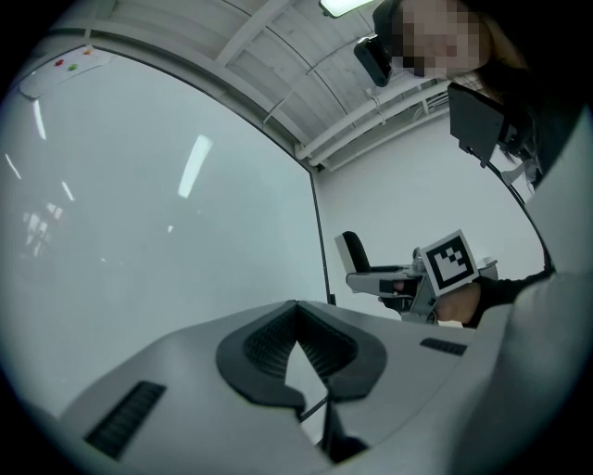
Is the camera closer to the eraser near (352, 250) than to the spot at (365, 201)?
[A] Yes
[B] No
[A]
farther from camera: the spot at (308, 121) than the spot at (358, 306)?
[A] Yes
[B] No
[A]
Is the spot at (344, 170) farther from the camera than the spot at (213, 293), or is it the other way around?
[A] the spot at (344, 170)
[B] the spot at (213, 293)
[A]
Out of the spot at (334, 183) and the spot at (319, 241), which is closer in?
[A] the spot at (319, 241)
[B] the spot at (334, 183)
[A]
